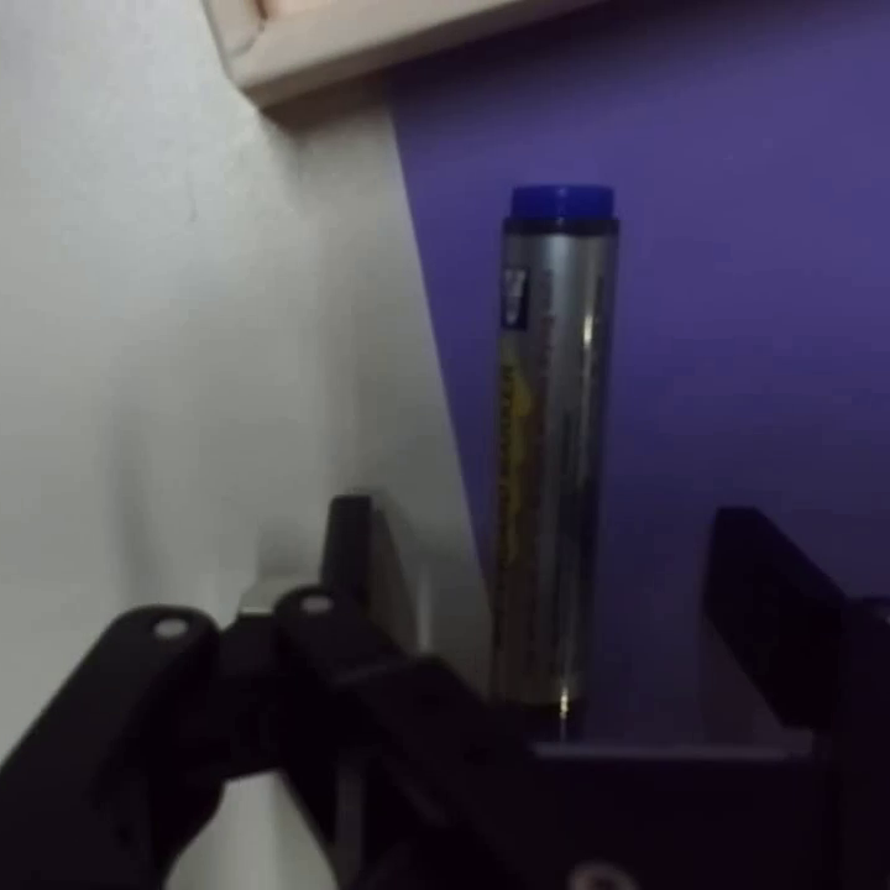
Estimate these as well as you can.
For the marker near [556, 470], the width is 0.017 m.
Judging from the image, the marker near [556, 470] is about 0.089 m long.
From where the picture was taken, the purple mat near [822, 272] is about 0.163 m away.
